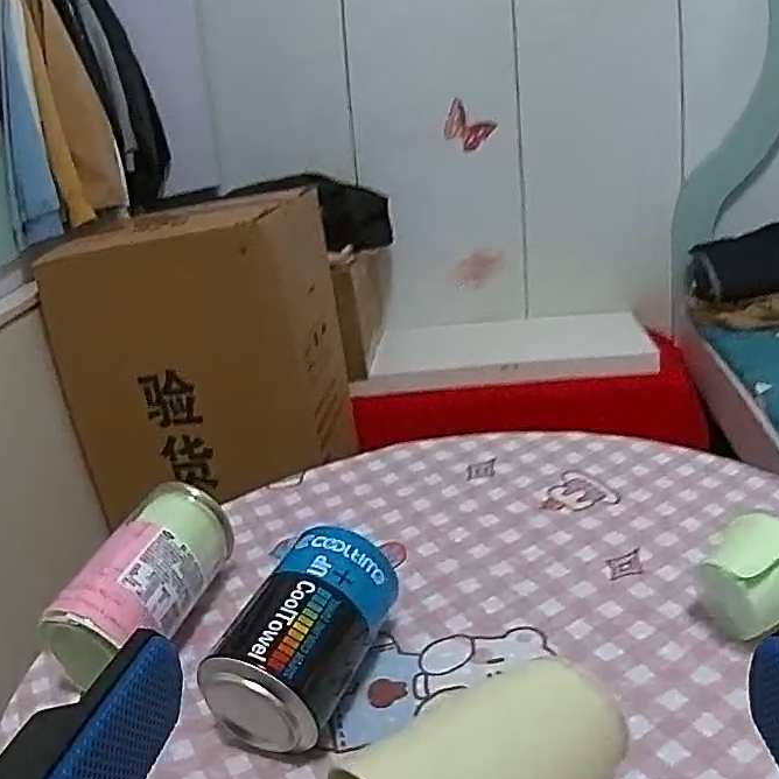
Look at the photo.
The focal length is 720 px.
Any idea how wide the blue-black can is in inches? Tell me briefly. Best guess: 2.5 in.
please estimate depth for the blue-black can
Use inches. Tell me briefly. Approximately 11.6 in.
